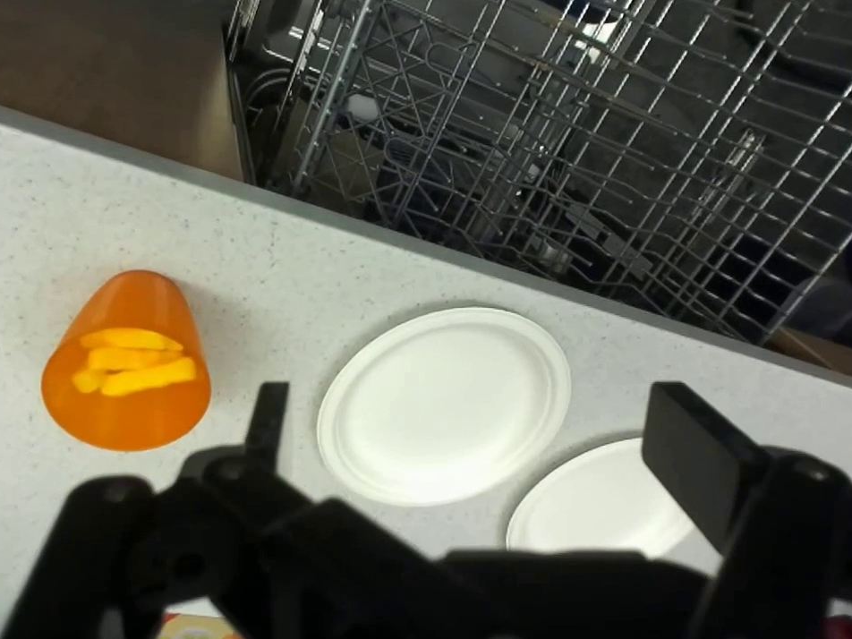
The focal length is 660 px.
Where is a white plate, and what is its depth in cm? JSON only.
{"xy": [446, 396], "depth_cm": 46.2}
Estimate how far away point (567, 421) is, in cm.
49.6
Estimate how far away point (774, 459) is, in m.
0.120
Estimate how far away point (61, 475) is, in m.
0.445
